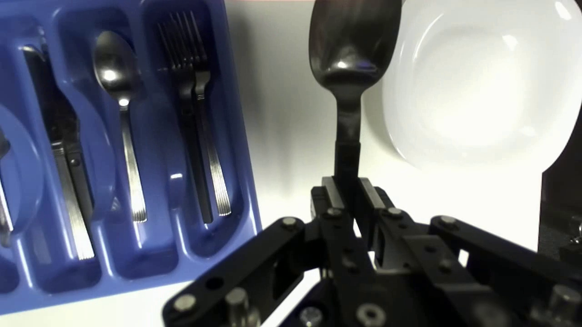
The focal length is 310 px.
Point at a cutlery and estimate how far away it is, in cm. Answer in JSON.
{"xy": [59, 116], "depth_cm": 29.6}
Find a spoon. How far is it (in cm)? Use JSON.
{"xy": [114, 56], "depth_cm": 28.1}
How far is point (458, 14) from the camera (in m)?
0.324
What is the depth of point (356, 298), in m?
0.076
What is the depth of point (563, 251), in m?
0.463
